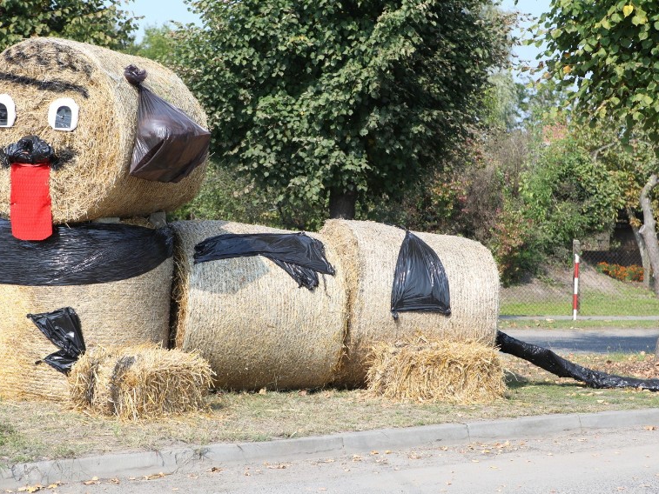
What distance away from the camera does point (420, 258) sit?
8588 mm

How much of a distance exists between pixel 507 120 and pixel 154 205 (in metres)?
35.3

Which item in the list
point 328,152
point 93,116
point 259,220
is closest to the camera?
point 93,116

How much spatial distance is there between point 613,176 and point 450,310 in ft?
73.6

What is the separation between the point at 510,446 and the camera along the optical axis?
6859 millimetres

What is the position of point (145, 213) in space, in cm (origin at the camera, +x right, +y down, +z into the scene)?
(-159, -29, 765)

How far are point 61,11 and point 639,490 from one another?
961cm

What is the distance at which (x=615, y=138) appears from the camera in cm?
2792

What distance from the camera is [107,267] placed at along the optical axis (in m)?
7.25

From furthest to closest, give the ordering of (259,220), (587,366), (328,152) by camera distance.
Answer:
(259,220) > (328,152) > (587,366)

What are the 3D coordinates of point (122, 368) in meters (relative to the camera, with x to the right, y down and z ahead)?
(-1.58, 0.93, 6.73)

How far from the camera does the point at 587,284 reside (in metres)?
26.8

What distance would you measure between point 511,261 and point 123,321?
19.3 metres

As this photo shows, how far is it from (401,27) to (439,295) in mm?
5473

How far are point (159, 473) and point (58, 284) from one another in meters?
2.17

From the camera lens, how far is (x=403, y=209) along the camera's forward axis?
925 inches

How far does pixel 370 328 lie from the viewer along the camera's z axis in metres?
8.20

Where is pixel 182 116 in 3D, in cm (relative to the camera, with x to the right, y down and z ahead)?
(-117, -104, 704)

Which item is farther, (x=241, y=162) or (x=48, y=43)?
(x=241, y=162)

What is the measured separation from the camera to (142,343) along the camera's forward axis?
7285 millimetres

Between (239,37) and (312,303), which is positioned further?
(239,37)

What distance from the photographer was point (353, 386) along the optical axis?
8815 mm

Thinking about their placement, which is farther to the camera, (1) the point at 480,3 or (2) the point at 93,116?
(1) the point at 480,3
